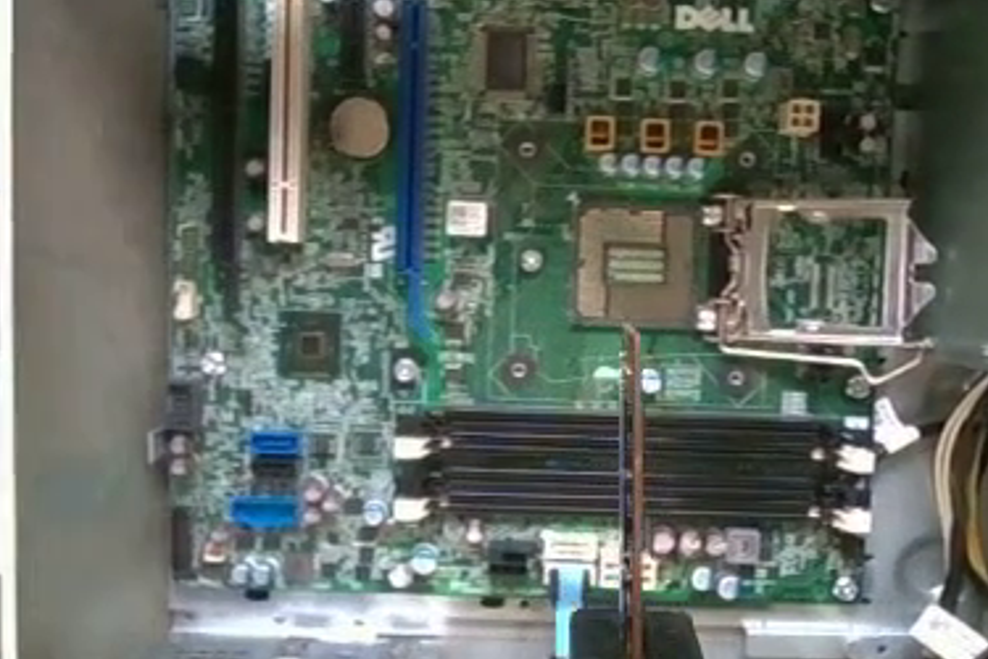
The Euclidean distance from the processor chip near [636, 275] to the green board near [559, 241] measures 3 cm.
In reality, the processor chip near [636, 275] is 4 cm wide.
